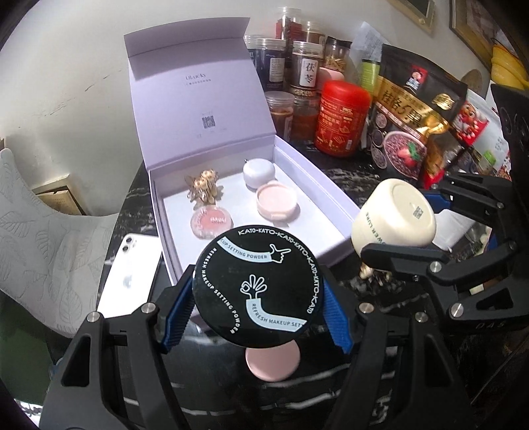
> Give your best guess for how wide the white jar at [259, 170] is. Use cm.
5.2 cm
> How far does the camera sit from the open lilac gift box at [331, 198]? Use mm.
267 mm
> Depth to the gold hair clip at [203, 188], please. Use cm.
27.2 cm
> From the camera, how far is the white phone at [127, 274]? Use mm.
209 mm
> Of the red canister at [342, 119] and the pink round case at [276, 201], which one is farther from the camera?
the red canister
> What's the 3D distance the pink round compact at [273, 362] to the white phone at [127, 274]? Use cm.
19.7 cm
